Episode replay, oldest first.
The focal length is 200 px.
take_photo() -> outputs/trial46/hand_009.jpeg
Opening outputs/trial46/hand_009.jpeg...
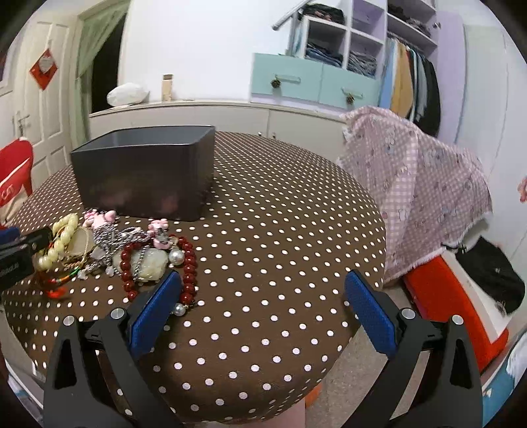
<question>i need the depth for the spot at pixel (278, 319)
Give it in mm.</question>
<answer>104 mm</answer>
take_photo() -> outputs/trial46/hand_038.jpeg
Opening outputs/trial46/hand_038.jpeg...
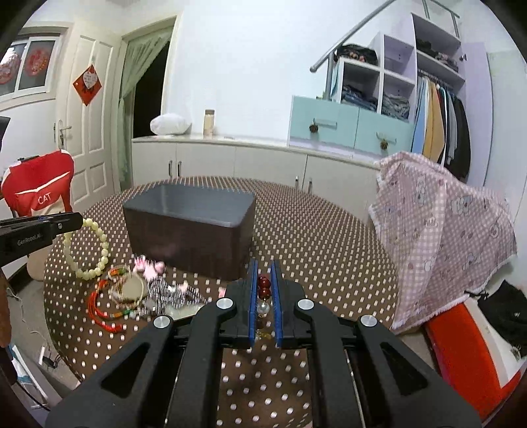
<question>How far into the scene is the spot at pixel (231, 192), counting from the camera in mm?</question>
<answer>264 mm</answer>
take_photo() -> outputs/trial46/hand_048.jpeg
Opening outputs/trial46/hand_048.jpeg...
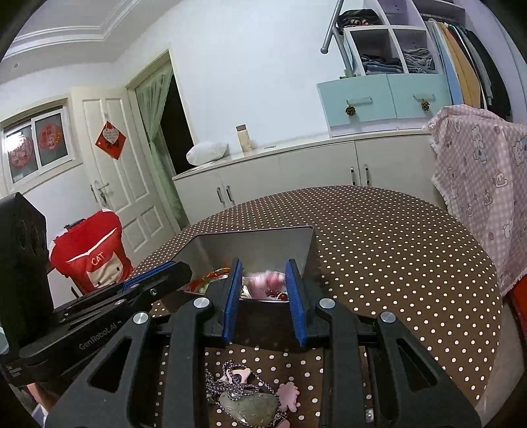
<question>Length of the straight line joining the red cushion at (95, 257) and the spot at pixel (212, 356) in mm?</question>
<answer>932 mm</answer>
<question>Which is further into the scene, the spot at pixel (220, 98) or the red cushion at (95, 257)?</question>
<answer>the spot at pixel (220, 98)</answer>
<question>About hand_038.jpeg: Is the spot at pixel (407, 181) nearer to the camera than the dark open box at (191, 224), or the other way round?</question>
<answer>the dark open box at (191, 224)</answer>
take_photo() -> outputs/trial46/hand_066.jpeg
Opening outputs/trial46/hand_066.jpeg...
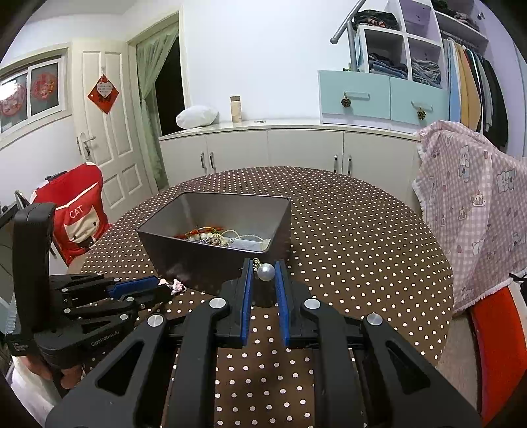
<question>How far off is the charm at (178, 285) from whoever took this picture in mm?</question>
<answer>192 mm</answer>
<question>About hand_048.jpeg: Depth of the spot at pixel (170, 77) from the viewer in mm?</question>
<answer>1569 mm</answer>
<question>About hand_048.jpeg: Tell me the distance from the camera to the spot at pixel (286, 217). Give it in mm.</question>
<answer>369 mm</answer>
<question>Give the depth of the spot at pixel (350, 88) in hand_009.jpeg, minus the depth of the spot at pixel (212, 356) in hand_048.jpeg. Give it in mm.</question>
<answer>733 mm</answer>
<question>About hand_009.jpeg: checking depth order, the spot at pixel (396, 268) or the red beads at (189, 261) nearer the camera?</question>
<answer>the red beads at (189, 261)</answer>
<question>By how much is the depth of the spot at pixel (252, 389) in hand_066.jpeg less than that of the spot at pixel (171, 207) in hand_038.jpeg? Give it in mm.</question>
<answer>90 mm</answer>
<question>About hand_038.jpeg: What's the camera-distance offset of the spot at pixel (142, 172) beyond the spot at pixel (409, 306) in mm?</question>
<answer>607 mm</answer>
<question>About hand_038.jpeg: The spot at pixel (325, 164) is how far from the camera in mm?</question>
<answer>968 mm</answer>
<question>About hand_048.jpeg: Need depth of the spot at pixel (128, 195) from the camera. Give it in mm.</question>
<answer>1675 mm</answer>
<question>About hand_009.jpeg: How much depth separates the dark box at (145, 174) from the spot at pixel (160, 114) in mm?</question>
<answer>727 mm</answer>
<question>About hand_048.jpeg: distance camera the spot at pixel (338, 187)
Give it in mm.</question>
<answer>439 mm</answer>
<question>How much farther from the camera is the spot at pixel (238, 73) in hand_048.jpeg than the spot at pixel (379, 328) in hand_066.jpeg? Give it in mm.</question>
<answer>1178 mm</answer>
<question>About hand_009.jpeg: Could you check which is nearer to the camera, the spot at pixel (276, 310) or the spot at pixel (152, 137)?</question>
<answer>the spot at pixel (276, 310)</answer>
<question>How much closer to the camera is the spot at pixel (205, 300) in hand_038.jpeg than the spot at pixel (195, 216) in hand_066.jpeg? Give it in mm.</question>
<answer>88 mm</answer>
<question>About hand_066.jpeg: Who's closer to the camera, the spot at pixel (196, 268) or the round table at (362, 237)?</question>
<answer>the spot at pixel (196, 268)</answer>
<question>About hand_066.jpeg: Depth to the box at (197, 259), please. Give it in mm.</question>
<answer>164 mm</answer>
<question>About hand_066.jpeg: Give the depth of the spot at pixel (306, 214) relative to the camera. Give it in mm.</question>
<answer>304 mm</answer>
